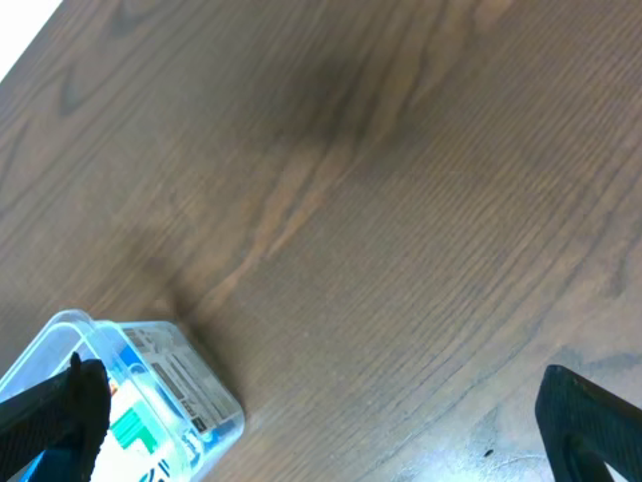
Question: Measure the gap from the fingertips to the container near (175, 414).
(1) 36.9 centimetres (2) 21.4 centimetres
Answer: 2

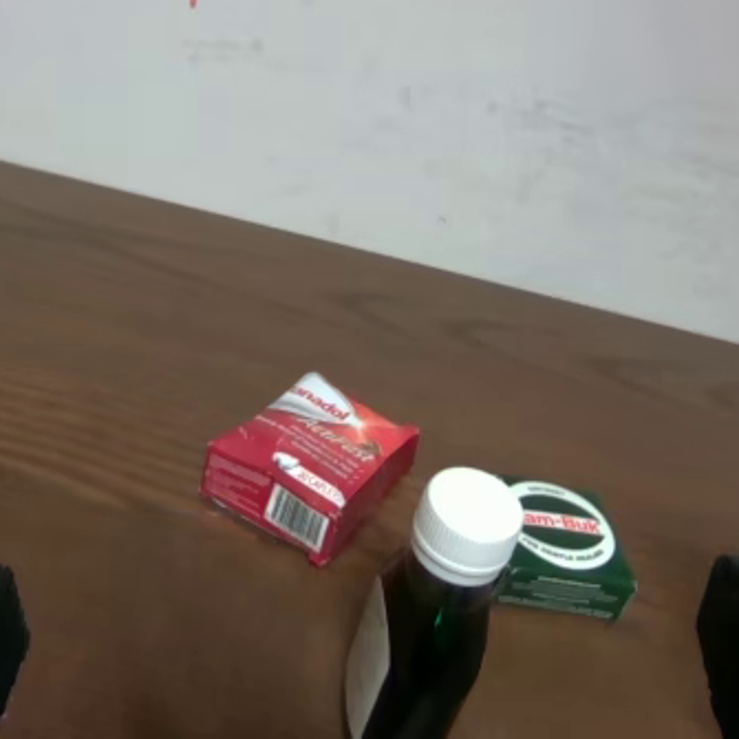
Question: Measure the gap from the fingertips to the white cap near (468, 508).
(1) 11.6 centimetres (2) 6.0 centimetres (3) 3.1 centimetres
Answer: 1

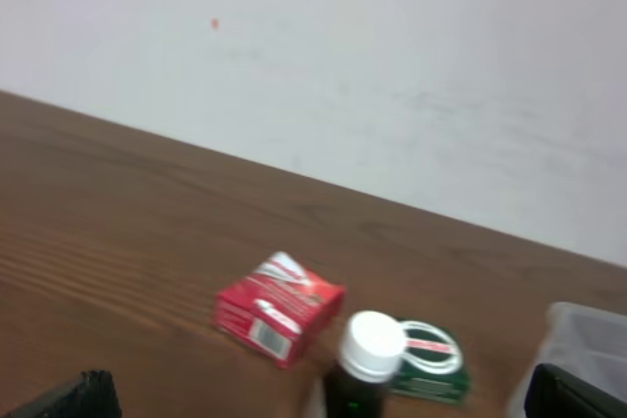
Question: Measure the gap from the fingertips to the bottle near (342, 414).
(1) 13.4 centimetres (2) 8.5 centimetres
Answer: 1

